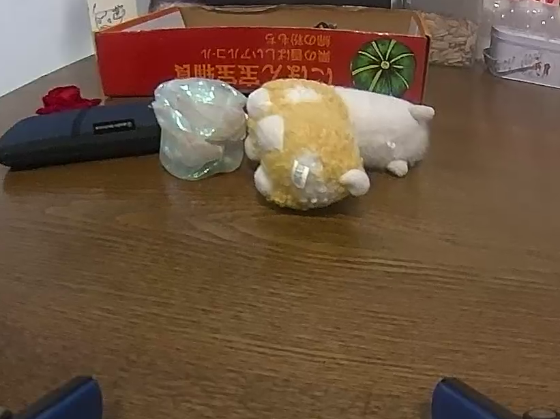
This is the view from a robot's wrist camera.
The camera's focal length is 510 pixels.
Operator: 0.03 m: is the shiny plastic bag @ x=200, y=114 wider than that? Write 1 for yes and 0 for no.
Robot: 1
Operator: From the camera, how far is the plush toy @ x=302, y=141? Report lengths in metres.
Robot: 0.247 m, roughly.
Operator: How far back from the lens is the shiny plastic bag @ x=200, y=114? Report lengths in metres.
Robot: Maybe 0.294 m.
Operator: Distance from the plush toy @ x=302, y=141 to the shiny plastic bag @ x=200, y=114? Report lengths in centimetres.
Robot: ~8.0 cm
